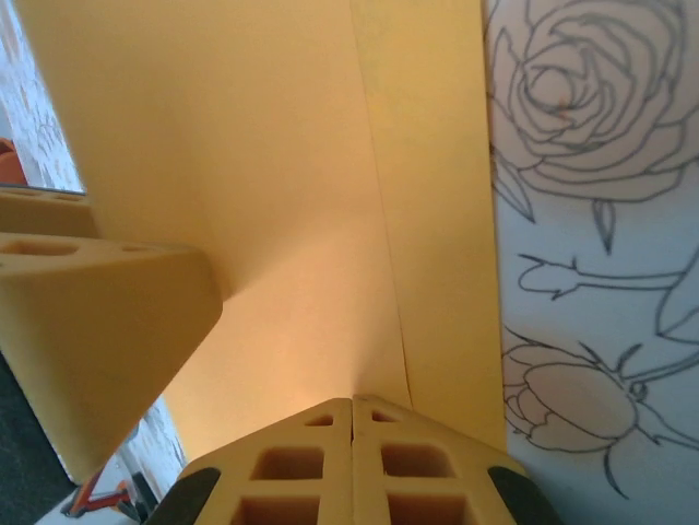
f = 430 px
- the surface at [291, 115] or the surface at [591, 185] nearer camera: the surface at [591, 185]
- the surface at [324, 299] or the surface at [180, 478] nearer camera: the surface at [180, 478]
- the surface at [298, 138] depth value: 7.5 cm
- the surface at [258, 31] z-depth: 7.2 cm
